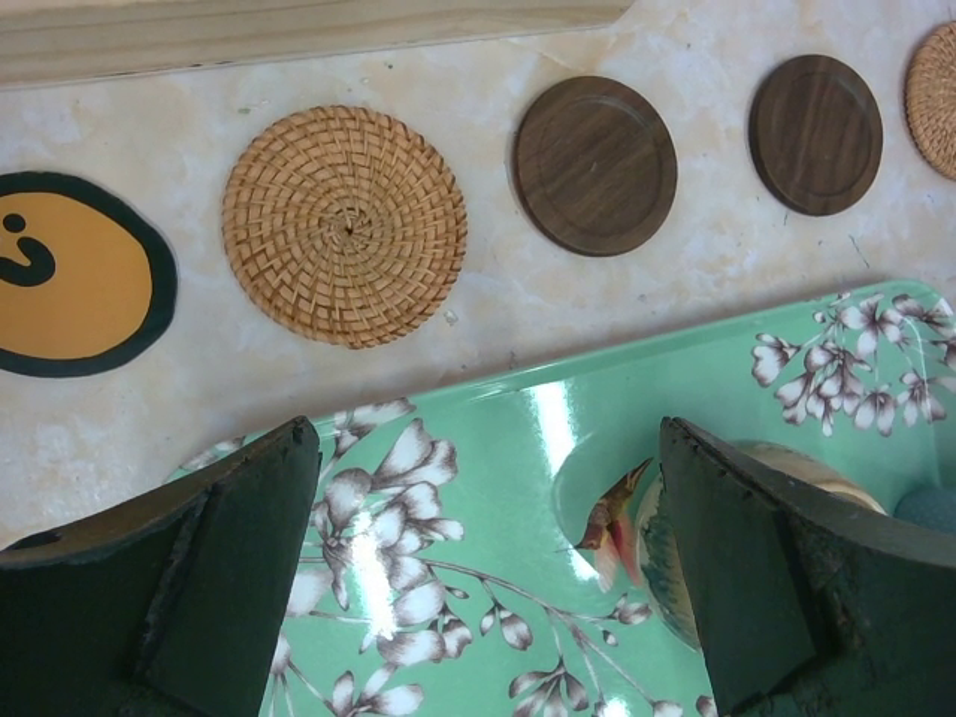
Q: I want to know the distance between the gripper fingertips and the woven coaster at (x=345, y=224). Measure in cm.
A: 15.1 centimeters.
